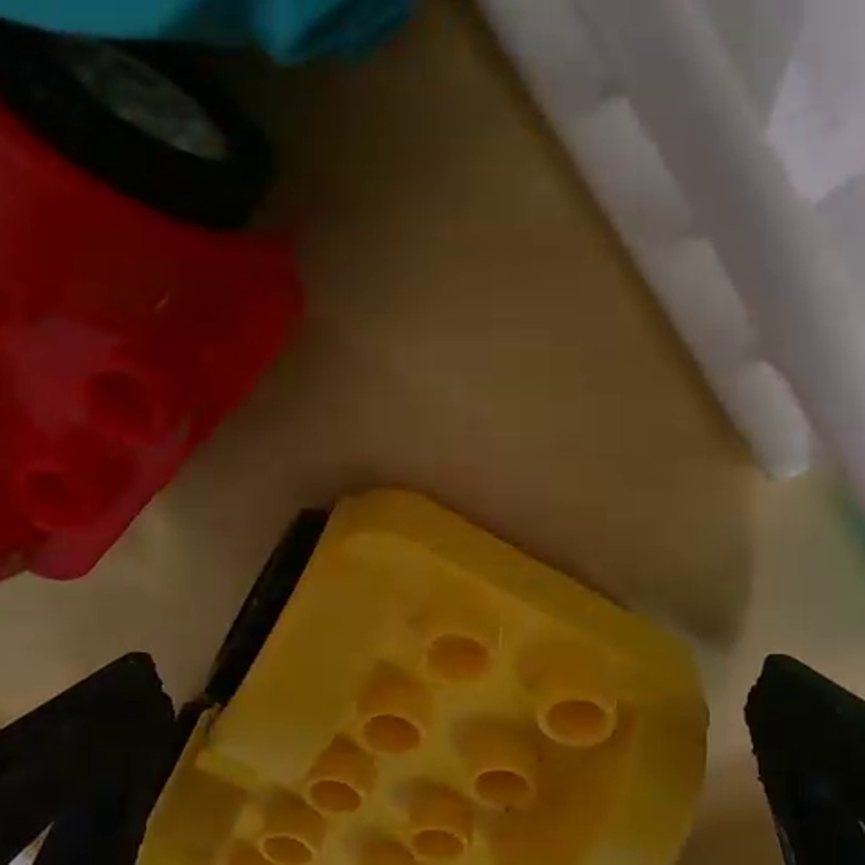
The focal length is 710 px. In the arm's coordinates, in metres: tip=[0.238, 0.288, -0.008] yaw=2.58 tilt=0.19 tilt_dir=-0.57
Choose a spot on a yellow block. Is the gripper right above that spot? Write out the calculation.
Yellow block: pixel (444, 703)
Where the gripper would land: (453, 694)
Offset right in the picture ≈ -0.001 m
Offset up in the picture ≈ -0.001 m
Picture right, in the arm's axes = (cos(yaw), sin(yaw)) = (cos(2.58), sin(2.58)) = (-0.846, 0.533)
Picture up, in the arm's axes = (-sin(yaw), cos(yaw)) = (-0.533, -0.846)
Move = offset right × picture right + offset up × picture up = -0.001 × (-0.846, 0.533) + (-0.001) × (-0.533, -0.846) = (0.001, 0.000) m
Goal = tip + move = (0.238, 0.288) + (0.001, 0.000) = (0.239, 0.288) m
Distance to move = √(0.001² + 0.000²) = 0.001 m
Lined up (within 0.02 m)? 0.001 < 0.02, so yes
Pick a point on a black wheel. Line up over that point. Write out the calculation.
Black wheel: pixel (128, 109)
Where the gripper would land: (453, 694)
Offset right in the picture ≈ -0.029 m
Offset up in the picture ≈ 0.072 m
Picture right, in the arm's axes = (cos(yaw), sin(yaw)) = (cos(2.58), sin(2.58)) = (-0.846, 0.533)
Picture up, in the arm's axes = (-sin(yaw), cos(yaw)) = (-0.533, -0.846)
Move = offset right × picture right + offset up × picture up = -0.029 × (-0.846, 0.533) + 0.072 × (-0.533, -0.846) = (-0.014, -0.076) m
Goal = tip + move = (0.238, 0.288) + (-0.014, -0.076) = (0.224, 0.212) m
Distance to move = √((-0.014)² + (-0.076)²) = 0.077 m
Already lined up (within 0.02 m)? 0.077 ≥ 0.02, so no
